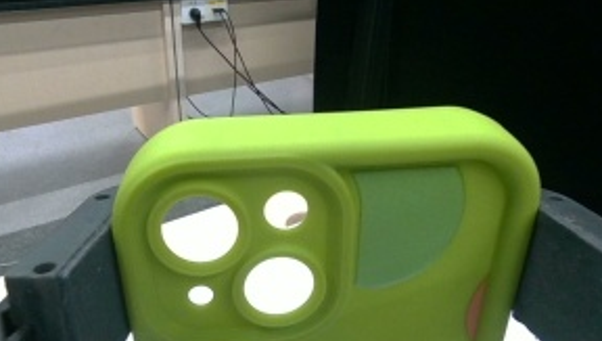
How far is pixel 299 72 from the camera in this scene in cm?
195.4

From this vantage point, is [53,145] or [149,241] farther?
[53,145]

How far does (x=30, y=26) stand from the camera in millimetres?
1336

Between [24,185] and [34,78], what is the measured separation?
0.546 m

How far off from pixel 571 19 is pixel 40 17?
4.659 ft

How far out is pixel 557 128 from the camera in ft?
3.562

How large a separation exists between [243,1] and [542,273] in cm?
172.0

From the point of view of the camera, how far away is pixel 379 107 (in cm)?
151.9

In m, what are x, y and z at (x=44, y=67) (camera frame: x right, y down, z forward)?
(-0.820, -0.328, 1.418)

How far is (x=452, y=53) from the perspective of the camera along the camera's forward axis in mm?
1269

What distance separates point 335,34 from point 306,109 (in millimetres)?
997

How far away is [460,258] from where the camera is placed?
8.0 centimetres

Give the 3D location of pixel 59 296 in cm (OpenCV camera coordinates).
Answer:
(-3.4, 1.8, 6.3)

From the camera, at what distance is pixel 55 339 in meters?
0.064

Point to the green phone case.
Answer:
(333, 279)

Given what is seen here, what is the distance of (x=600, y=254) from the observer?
0.070 m

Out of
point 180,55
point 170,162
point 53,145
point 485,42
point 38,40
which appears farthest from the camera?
point 53,145

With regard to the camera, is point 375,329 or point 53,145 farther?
point 53,145
